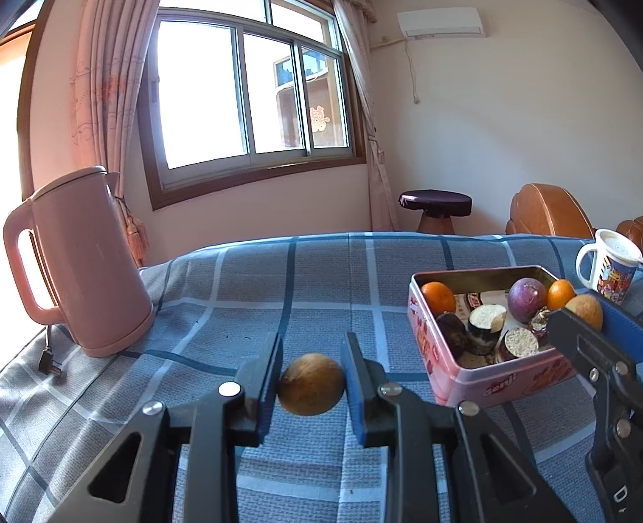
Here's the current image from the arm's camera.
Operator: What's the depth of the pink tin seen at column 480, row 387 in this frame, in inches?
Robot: Roughly 5.4 inches
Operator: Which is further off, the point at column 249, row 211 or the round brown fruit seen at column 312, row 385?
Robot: The point at column 249, row 211
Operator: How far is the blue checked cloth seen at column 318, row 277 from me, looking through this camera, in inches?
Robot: Roughly 12.8 inches
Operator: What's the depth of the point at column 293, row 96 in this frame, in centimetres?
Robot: Roughly 154.5 centimetres
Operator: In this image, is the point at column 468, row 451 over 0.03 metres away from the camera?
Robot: Yes
